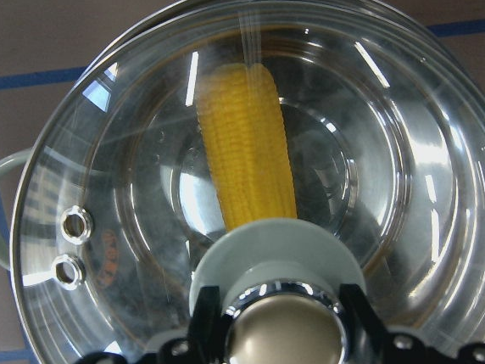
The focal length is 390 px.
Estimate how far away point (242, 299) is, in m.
0.127
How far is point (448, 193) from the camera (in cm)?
22.1
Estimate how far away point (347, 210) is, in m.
0.289
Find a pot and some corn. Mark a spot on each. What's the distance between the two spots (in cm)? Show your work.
Pot: at (403, 154), depth ≈ 25.4 cm
Corn: at (241, 119), depth ≈ 21.9 cm
Offset across the image ≈ 10.6 cm
Depth offset = 25.4 - 21.9 = 3.5 cm
Distance = sqrt(offset across the image^2 + depth offset^2) = sqrt(10.6^2 + 3.5^2) = 11.2 cm
